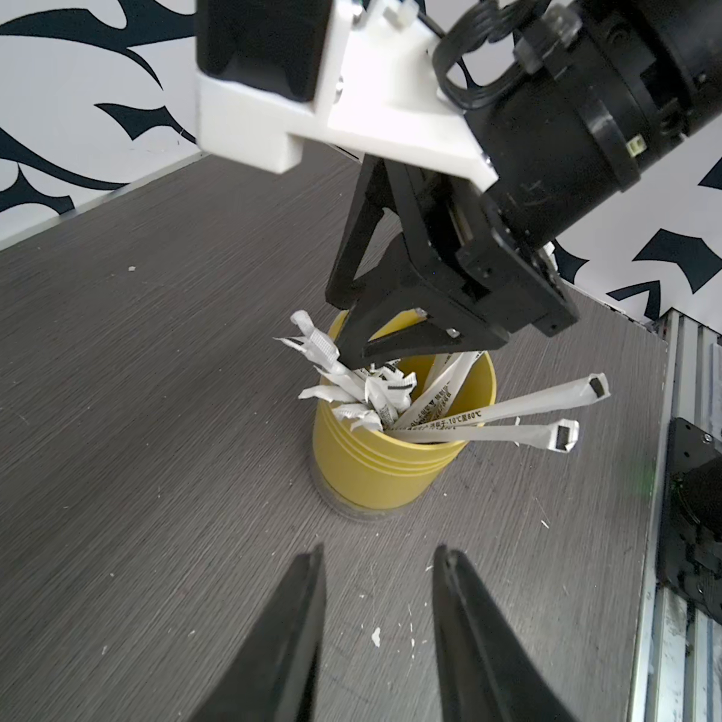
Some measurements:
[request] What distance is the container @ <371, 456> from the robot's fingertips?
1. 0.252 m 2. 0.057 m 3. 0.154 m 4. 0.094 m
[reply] 3
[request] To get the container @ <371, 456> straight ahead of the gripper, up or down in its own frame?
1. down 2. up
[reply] 1
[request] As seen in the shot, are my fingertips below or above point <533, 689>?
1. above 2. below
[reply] 1
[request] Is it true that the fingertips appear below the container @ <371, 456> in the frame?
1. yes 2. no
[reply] 1
